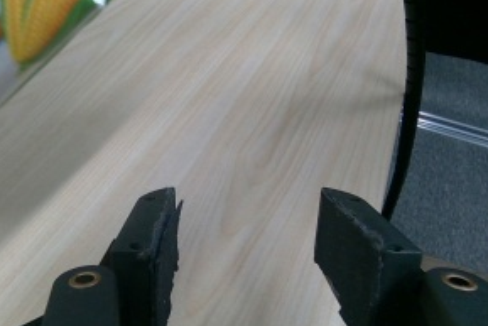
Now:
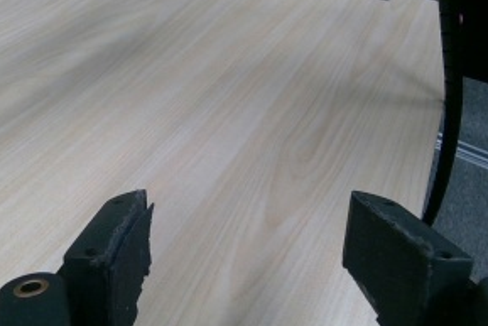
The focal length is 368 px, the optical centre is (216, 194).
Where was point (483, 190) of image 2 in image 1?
[478, 166]
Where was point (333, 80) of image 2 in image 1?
[291, 79]
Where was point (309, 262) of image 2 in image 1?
[266, 270]
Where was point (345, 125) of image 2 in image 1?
[303, 125]
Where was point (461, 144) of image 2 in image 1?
[451, 122]
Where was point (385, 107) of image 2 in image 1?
[344, 102]
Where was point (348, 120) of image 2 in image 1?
[306, 120]
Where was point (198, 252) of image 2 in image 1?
hidden
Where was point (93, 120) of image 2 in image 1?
[48, 146]
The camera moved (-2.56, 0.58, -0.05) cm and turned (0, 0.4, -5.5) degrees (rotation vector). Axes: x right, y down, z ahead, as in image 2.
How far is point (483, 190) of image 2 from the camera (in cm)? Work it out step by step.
Same point in image 1: (478, 166)
Lens distortion: small
Without the rotation = (478, 166) rotated by (0, -0.4, 5.5) degrees = (476, 191)
Disparity in x = 476 − 483 = -7 px, too small to triangulate
Depth by eye ≈ 108.9 cm
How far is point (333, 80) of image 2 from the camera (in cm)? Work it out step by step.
Same point in image 1: (291, 79)
Lens distortion: small
Without the rotation = (291, 79) rotated by (0, -0.4, 5.5) degrees = (299, 87)
Disparity in x = 299 − 333 = -34 px
Pixels from centre = 299 − 216 = 83 px
Depth = (focal length × move right − pixels from centre × move ahead) / disparity = (368 × (-2.56) − 83 × (-0.05)) / (-34) = (-942.08 − (-4.15)) / (-34) = -937.93 / (-34) = 27.6 cm
